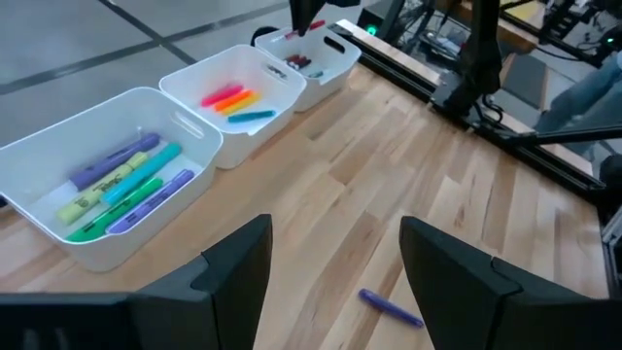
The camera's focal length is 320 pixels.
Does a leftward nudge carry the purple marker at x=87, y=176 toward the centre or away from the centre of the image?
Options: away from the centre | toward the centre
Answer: away from the centre
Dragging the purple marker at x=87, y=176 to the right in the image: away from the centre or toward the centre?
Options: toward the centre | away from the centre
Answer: toward the centre
